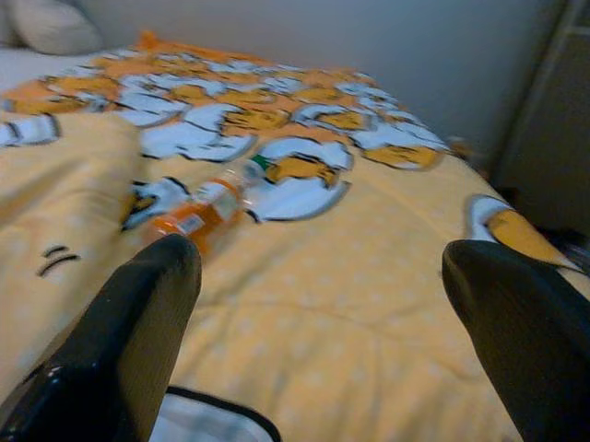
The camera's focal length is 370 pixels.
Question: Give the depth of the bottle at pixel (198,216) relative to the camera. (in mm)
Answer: 352

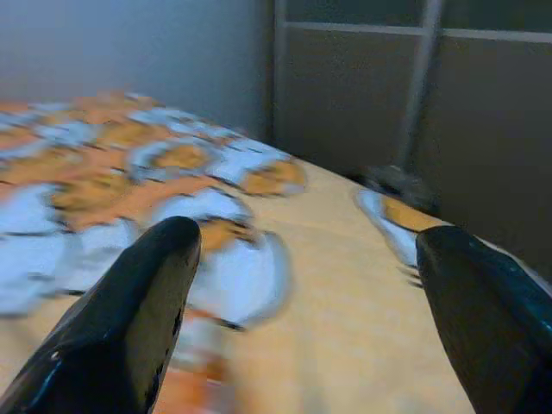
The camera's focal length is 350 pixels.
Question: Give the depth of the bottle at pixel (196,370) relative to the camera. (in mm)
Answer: 240

